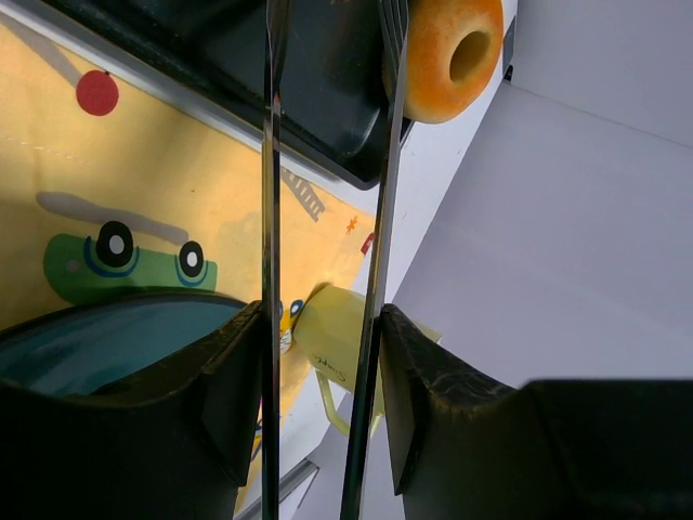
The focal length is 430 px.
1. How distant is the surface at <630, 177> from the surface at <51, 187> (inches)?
28.8
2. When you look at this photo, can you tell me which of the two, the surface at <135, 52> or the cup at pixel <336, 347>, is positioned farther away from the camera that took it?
cup at pixel <336, 347>
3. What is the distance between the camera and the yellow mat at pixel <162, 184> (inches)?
6.8
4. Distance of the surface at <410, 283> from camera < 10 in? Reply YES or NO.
NO
